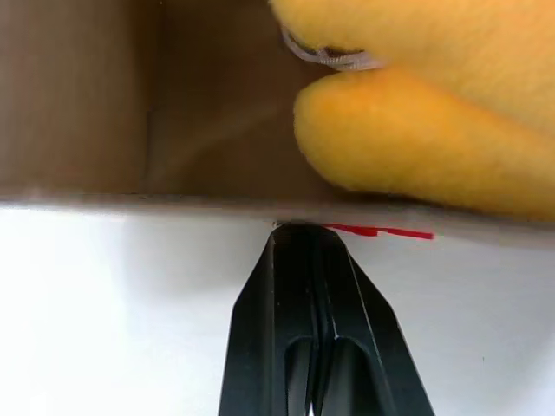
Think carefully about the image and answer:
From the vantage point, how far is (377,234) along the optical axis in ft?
0.354

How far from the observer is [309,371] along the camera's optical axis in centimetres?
6.1

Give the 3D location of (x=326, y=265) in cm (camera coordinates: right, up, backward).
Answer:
(1.0, -1.2, -7.2)

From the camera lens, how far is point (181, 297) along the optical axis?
113 mm

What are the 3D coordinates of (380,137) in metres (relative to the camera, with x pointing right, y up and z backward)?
(0.018, 0.013, -0.060)

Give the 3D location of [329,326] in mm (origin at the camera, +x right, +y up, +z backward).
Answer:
(9, -21, -61)

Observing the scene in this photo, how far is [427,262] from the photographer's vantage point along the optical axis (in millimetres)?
105

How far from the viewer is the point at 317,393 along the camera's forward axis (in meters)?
0.064

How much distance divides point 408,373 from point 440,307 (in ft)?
0.179

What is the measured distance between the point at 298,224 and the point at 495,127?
0.048 metres

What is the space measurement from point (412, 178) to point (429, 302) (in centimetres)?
5.7

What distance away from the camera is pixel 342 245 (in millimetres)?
78

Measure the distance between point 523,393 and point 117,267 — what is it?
13.6cm

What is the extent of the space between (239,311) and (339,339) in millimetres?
19

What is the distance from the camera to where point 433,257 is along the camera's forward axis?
105mm

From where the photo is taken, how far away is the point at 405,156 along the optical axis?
60mm

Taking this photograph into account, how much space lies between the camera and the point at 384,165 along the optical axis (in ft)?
0.204

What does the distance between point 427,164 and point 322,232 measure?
32 mm
